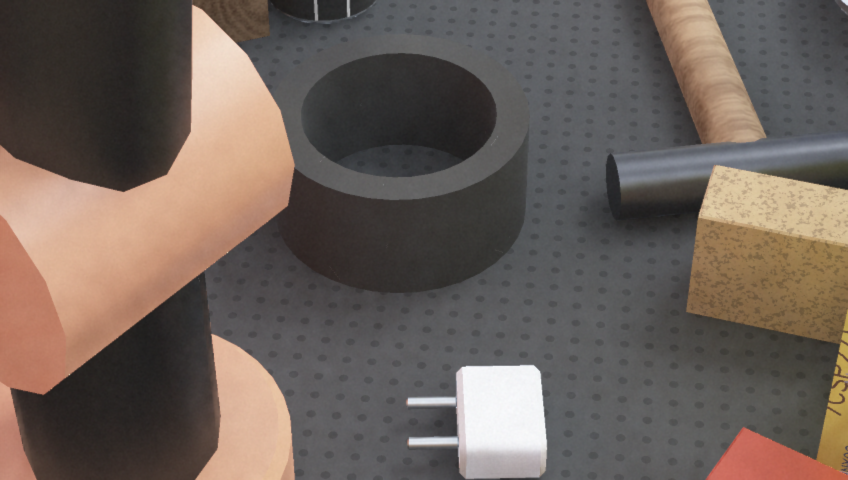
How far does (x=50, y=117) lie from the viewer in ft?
1.64

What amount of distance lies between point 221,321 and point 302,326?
0.102 ft

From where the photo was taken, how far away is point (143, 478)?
607 millimetres

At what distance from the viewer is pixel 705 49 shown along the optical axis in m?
0.81

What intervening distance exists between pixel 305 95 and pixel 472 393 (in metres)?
0.15

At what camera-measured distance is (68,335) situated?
0.52 meters

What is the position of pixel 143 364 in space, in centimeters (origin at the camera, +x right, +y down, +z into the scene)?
(-8.4, 3.7, 57.4)

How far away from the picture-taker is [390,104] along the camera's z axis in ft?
2.58

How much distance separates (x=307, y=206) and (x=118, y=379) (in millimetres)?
165

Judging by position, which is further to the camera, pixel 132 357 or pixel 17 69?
pixel 132 357

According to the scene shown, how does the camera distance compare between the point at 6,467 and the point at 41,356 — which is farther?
the point at 6,467

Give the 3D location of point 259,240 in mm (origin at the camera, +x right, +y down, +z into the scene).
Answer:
(-65, 0, 758)

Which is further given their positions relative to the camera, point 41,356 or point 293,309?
point 293,309

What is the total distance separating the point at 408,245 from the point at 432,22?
176mm

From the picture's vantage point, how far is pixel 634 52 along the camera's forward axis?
84.6cm

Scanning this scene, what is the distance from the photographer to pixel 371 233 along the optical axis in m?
0.72

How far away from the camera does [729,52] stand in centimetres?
81.5
